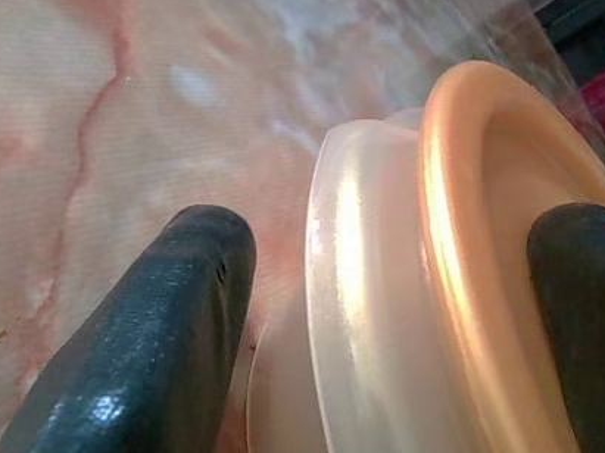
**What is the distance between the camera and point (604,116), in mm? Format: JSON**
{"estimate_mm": 659}

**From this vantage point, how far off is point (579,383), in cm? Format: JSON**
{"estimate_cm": 8.1}

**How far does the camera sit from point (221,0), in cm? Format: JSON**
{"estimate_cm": 18.0}

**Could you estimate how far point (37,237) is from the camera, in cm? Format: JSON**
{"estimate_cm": 10.5}

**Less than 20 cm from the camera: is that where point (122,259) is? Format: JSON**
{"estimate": true}

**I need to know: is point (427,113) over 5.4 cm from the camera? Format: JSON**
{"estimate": true}

